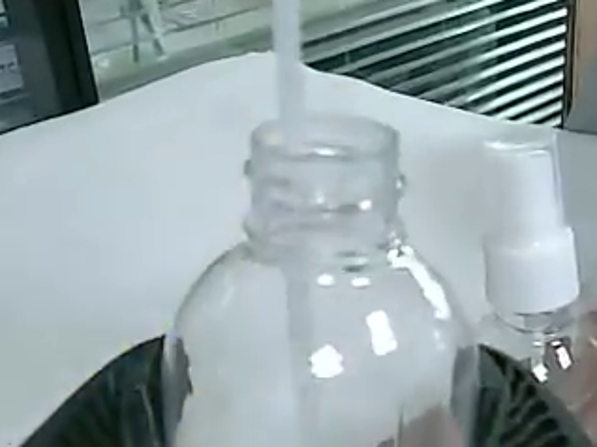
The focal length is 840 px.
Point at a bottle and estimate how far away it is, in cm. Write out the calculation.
Location: (320, 357)
Endpoints: (166, 408), (474, 408)
Size in pixels = 474 - 166 = 308 px
Actual size ~ 4.6 cm
Distance = focal length * actual size / size in pixels = 840 * 4.6 / 308 = 12.5 cm
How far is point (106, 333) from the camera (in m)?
0.416
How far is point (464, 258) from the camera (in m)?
0.456
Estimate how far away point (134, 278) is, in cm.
46.1
